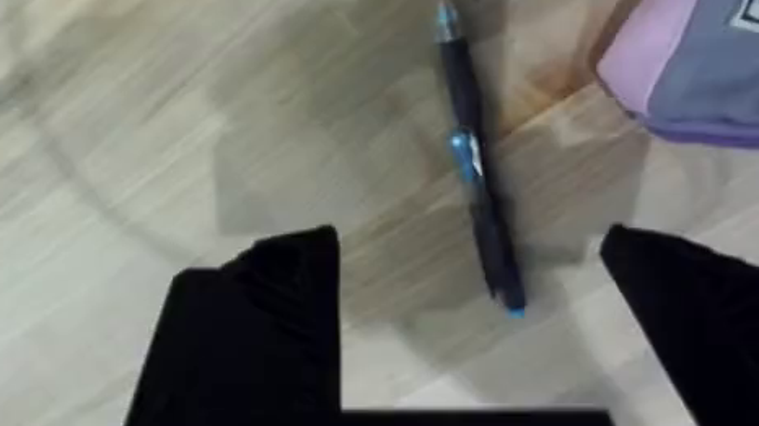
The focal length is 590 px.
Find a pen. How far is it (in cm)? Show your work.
Pixel: (495, 249)
Edge pixels: (441, 3), (506, 306)
Span in pixels = √((506 − 441)² + (306 − 3)²) = 310 px
Physical span ≈ 13.8 cm
Distance = focal length × physical span / span in pixels = 590 × 13.8 / 310 = 26.3 cm
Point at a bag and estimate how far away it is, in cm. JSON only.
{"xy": [730, 64], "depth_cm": 19.0}
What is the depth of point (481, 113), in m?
0.246
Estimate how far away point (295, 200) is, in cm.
26.1
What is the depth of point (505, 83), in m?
0.244
